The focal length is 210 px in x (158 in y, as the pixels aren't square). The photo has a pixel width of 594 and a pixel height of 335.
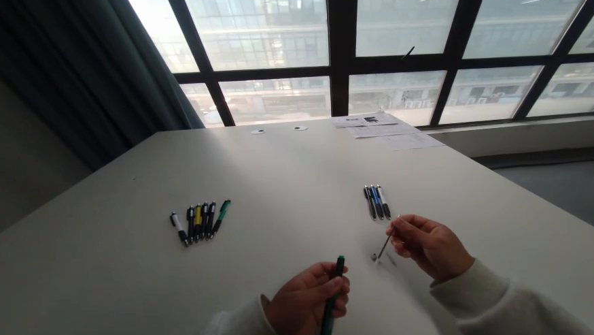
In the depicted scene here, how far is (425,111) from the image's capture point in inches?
63.58

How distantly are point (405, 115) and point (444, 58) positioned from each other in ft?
1.79

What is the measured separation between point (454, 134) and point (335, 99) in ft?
3.58

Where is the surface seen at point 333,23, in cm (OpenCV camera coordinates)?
(21.0, -105.6, 117.1)

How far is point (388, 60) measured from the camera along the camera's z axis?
132.4 centimetres

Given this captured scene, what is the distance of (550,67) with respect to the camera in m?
1.40

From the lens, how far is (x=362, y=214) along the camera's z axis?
45.1 cm

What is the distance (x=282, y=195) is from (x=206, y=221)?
184 millimetres

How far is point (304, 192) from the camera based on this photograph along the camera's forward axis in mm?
559

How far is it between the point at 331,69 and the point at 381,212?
4.309ft

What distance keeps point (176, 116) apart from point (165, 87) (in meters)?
0.20

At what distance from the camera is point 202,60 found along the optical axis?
4.355ft

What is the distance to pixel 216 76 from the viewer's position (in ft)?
4.60

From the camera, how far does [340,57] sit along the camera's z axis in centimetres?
127.0

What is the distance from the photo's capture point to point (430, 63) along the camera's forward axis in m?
1.37

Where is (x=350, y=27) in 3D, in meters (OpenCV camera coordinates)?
(0.309, -1.050, 1.183)

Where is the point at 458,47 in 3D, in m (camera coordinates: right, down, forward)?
(1.072, -1.054, 1.277)
